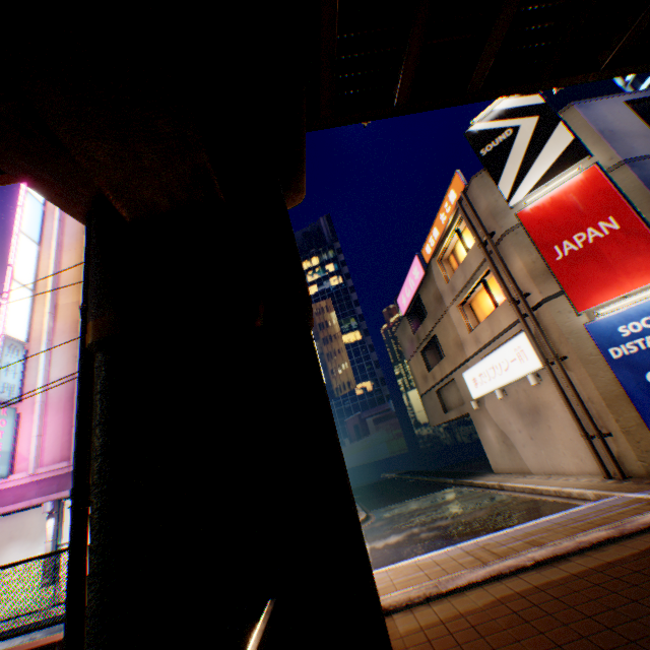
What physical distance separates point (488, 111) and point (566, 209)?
5.72 meters

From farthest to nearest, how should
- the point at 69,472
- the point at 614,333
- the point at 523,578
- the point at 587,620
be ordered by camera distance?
the point at 69,472, the point at 614,333, the point at 523,578, the point at 587,620

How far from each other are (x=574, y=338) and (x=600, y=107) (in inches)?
327

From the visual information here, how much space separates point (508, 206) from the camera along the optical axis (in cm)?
1254

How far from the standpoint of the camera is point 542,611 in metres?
3.99

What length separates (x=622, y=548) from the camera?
500cm

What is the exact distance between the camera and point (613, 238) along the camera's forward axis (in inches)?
401

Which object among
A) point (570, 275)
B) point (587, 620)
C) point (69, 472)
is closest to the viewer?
point (587, 620)

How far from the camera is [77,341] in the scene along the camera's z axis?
18.5m

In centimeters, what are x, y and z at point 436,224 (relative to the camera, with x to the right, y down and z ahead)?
(588, -529, 1719)

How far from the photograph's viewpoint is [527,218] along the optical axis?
39.2 feet

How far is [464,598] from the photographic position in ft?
15.8

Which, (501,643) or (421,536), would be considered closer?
(501,643)

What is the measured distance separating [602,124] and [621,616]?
551 inches

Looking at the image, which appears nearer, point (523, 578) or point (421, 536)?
point (523, 578)

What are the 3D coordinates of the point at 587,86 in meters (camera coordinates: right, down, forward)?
(28.40, -25.76, 35.16)

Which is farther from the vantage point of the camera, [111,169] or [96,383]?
[96,383]

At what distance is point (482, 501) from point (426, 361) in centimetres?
1210

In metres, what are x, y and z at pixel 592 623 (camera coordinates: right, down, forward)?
(2.93, 3.26, 3.56)

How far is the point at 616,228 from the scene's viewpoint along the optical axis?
33.4 feet

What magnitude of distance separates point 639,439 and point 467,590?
26.5ft

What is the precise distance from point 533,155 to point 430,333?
1173cm

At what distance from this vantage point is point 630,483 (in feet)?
29.0
